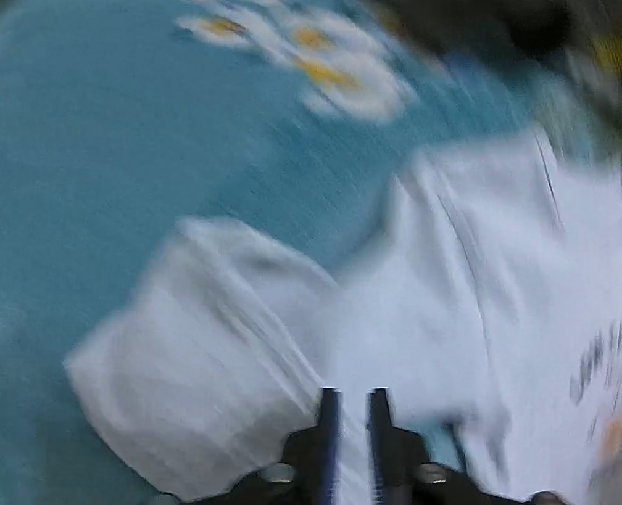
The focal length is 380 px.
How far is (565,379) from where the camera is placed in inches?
7.24

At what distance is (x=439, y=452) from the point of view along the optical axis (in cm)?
16.4

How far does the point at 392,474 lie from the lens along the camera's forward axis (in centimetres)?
7.1

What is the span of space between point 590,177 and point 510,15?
14.6 centimetres

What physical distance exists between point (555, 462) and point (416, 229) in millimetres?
169

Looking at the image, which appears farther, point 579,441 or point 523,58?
point 523,58

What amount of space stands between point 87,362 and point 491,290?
0.21m

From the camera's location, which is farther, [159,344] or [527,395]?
[527,395]

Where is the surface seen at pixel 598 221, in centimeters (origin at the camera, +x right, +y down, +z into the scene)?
(21.9, -3.0, 22.8)

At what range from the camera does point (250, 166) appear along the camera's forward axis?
0.19m

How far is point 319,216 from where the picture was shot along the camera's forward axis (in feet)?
0.63

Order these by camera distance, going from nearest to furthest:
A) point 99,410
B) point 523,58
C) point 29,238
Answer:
1. point 99,410
2. point 29,238
3. point 523,58

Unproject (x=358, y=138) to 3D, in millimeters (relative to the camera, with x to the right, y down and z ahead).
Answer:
(26, -66, 210)

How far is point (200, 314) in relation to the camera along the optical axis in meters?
0.15

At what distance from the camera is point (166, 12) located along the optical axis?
0.21 meters

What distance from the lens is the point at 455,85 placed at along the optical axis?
0.24m

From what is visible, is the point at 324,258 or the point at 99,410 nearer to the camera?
the point at 99,410

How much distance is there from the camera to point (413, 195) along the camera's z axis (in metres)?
0.20

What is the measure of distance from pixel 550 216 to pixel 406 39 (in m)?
0.17

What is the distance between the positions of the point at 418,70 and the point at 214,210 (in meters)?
0.17

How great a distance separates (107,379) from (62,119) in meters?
0.15

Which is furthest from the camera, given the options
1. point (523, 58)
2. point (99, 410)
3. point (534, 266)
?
point (523, 58)

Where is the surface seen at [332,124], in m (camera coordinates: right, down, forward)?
(0.012, -0.074, 0.210)
